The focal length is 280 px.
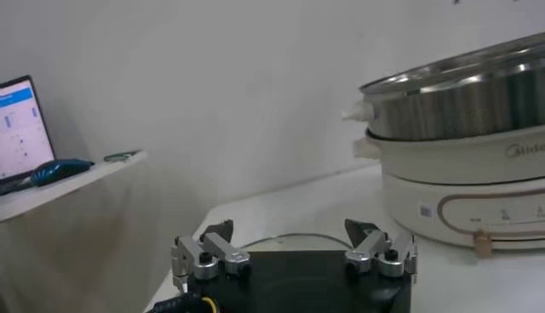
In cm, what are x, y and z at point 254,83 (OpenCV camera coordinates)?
(-5.3, -19.2, 71.2)

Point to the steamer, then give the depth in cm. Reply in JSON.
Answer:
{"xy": [460, 145], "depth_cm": 30.3}

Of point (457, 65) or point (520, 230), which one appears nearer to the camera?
point (520, 230)

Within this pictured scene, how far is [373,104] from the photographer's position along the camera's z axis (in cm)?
39.2

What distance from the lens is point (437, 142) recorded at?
31.4cm

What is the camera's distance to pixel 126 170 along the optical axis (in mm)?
794

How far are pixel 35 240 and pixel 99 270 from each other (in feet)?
0.73

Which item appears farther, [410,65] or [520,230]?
[410,65]

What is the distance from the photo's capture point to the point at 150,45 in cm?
70.8

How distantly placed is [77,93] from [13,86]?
0.13m

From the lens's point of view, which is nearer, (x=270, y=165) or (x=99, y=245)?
(x=270, y=165)

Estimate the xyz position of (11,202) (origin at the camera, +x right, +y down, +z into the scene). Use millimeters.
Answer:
(-380, 63, 399)

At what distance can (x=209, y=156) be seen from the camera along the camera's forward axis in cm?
76.6

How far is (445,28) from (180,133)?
2.311 ft

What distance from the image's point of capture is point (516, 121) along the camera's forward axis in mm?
273

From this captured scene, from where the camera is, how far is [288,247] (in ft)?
1.54

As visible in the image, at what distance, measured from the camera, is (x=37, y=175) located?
0.51 metres

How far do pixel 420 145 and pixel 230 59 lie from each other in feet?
1.72
